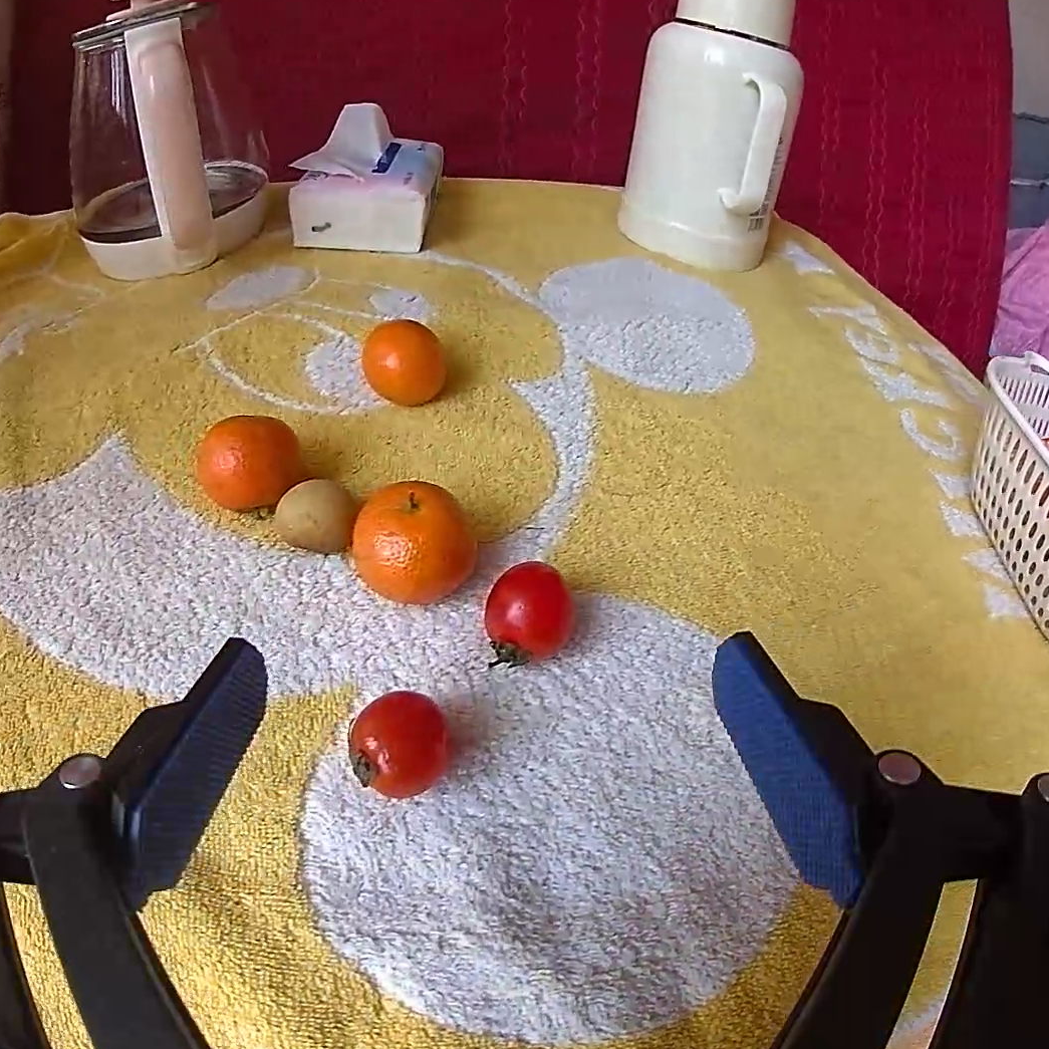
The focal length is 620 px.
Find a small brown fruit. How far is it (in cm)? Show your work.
Location: (312, 515)
Endpoints: (306, 550), (322, 478)
Apparent span = √((322 - 306)² + (550 - 478)²) = 74 px
Actual span ≈ 2.5 cm
Distance = focal length · actual span / apparent span = 620 · 2.5 / 74 = 20.9 cm
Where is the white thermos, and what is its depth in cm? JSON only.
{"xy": [721, 118], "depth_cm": 35.6}
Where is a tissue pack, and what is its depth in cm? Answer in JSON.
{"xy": [364, 197], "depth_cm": 37.4}
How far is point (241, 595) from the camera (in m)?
0.197
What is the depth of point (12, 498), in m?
0.211
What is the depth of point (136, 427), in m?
0.253
